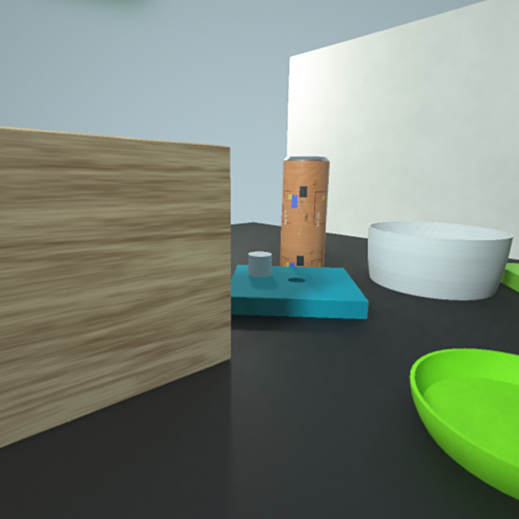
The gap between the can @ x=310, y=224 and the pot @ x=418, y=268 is 48 millimeters.
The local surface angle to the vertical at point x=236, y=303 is 0°.
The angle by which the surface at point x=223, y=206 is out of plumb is 0°.
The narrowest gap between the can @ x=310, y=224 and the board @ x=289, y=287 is 14 millimeters.
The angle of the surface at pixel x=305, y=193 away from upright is 0°.
